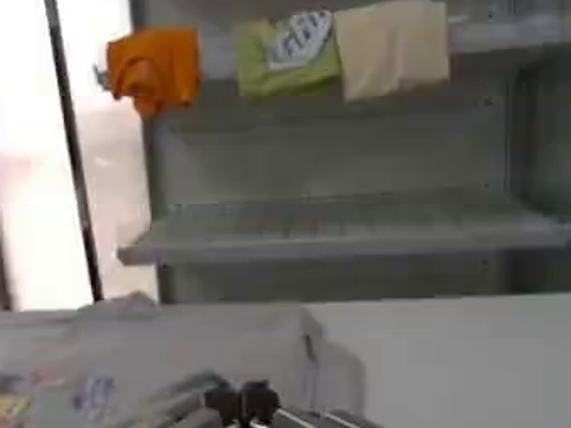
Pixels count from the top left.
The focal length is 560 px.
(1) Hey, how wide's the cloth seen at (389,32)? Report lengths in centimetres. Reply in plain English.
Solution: Close to 19.3 cm.
